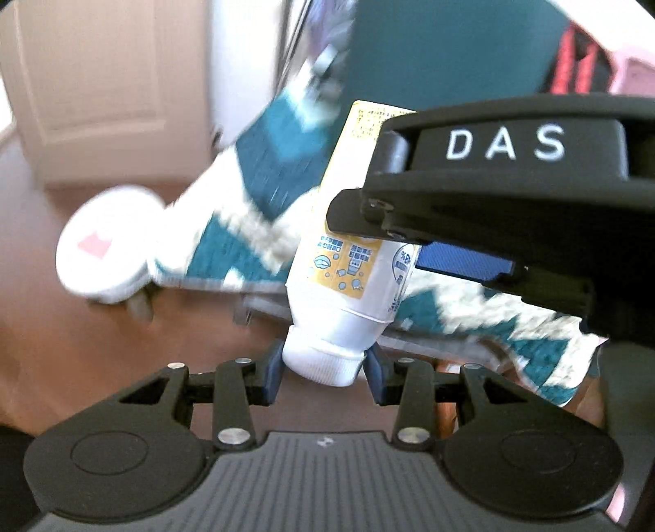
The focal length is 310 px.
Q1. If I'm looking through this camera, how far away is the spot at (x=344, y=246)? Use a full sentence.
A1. The camera is separated from the spot at (x=344, y=246) by 4.6 inches.

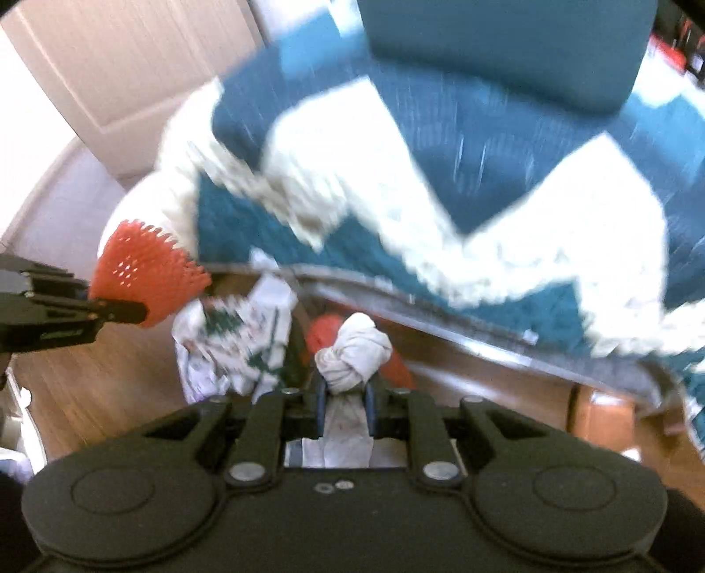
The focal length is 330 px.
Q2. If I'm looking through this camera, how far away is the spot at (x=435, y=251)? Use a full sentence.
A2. The camera is separated from the spot at (x=435, y=251) by 8.1 inches.

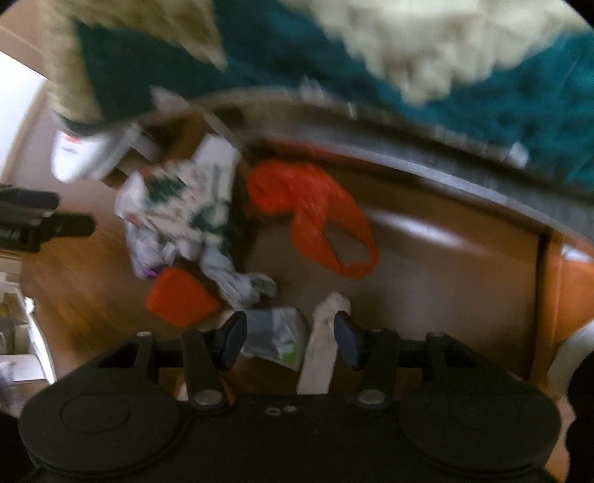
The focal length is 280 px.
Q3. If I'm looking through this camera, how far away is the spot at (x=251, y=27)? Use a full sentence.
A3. The camera is separated from the spot at (x=251, y=27) by 4.3 inches.

